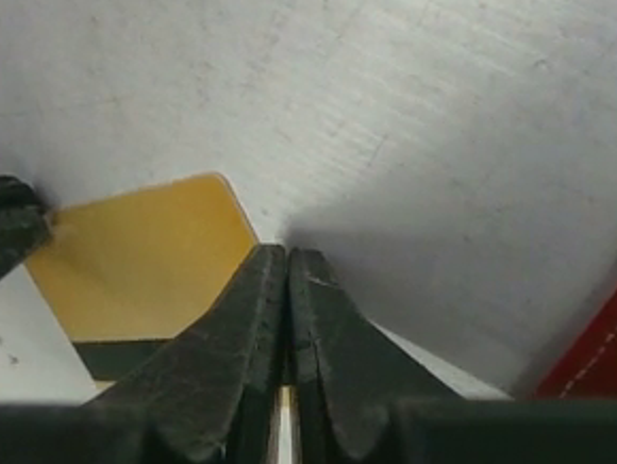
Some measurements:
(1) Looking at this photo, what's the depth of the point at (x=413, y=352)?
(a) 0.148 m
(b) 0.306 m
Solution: a
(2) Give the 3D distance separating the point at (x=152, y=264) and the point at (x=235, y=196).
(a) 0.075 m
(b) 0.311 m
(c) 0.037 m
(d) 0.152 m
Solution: c
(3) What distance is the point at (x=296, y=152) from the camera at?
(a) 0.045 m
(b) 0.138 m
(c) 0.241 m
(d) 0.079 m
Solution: b
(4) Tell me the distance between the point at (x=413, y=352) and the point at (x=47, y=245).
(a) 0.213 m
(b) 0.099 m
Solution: b
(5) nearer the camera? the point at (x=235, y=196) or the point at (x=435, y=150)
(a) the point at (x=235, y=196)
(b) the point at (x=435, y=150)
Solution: b
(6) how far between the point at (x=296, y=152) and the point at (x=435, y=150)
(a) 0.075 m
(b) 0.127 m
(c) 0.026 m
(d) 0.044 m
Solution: c
